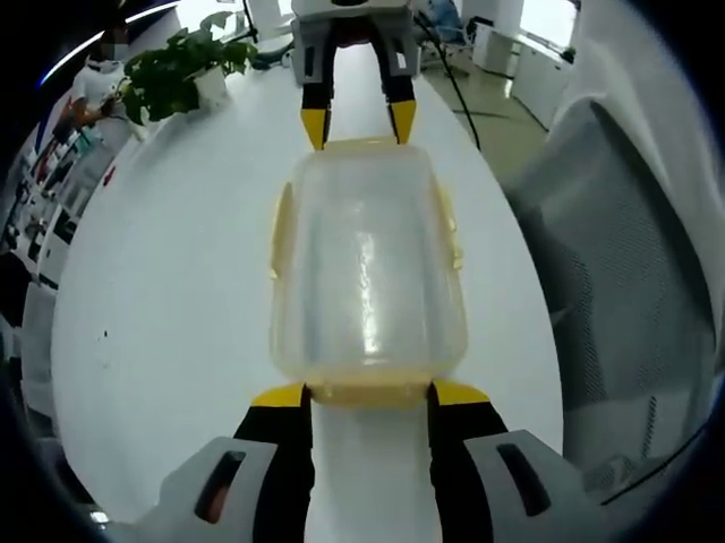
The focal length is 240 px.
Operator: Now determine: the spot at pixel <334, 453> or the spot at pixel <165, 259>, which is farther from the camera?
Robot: the spot at pixel <165, 259>
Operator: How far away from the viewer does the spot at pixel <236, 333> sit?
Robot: roughly 19.3 cm
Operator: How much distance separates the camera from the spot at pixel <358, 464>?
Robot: roughly 14.6 cm
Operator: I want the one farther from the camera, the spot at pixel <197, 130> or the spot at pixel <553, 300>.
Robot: the spot at pixel <197, 130>
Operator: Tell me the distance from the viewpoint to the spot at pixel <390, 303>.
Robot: roughly 18.4 cm
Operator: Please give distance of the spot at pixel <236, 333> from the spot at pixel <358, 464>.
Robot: roughly 15.6 cm
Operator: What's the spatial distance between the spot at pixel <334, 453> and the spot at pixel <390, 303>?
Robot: roughly 13.2 cm
